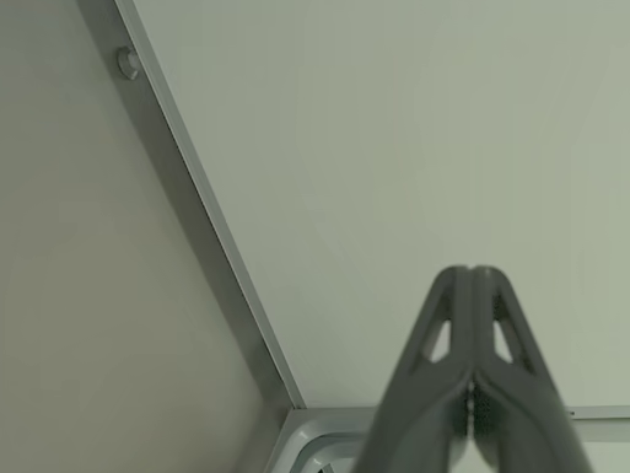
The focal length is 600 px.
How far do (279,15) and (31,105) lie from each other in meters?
0.238

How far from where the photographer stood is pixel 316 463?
3.039 ft

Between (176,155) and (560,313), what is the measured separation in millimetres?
512

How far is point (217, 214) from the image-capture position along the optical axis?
2.593ft

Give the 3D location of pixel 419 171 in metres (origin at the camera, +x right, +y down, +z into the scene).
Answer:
(0.115, -0.072, 0.675)

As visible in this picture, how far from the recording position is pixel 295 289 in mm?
820

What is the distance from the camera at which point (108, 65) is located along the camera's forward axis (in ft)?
2.282

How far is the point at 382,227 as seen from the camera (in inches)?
28.80

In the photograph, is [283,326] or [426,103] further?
[283,326]

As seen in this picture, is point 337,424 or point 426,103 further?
point 337,424

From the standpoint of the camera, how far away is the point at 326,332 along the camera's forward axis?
849 mm

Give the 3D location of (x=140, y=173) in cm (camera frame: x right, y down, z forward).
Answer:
(-18.8, -6.8, 72.8)

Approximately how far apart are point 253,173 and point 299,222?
3.09 inches

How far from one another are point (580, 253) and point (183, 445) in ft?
1.698

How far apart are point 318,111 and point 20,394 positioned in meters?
0.380

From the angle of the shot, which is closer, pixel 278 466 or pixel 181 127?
pixel 181 127

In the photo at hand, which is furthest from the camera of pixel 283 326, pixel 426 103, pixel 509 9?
pixel 283 326

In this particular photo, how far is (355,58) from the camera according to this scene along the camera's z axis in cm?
62.7

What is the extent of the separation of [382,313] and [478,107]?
0.314m

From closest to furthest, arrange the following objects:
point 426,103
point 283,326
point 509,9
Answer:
point 509,9
point 426,103
point 283,326

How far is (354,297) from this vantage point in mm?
803

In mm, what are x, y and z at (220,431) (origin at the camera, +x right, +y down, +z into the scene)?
(-120, 254, 824)

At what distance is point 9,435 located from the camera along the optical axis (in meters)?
0.548
